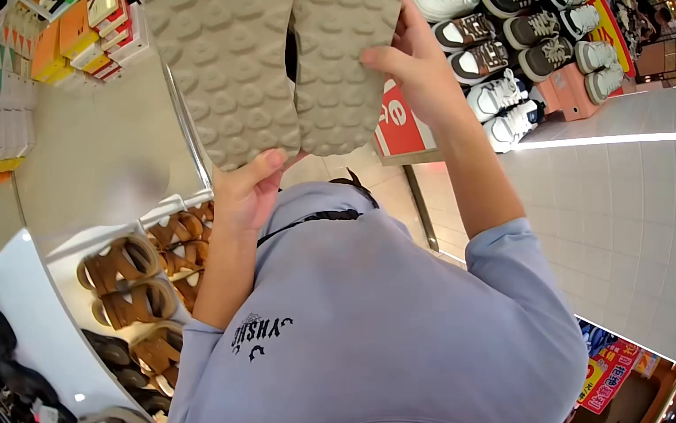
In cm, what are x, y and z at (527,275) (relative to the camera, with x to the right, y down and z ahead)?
(19.4, 6.9, 22.4)

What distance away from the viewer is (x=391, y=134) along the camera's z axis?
46.58 inches

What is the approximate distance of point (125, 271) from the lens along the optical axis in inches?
17.71

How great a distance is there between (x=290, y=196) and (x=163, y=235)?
56.8 cm

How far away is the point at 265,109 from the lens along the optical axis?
0.206m

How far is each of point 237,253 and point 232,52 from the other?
213 mm

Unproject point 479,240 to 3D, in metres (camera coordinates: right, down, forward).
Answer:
(0.179, 0.039, 0.310)

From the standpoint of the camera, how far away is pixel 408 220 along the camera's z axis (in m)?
1.694

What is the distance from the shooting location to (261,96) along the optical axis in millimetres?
194

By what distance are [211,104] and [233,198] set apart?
0.318ft

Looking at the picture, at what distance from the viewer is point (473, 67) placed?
0.614m

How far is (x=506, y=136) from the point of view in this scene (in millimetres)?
641

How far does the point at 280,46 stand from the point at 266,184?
15.9 centimetres

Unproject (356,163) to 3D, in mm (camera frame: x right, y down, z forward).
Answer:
(106, -264, 1494)

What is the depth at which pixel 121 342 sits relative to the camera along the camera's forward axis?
505 mm

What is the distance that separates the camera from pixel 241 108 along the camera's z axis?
0.198m
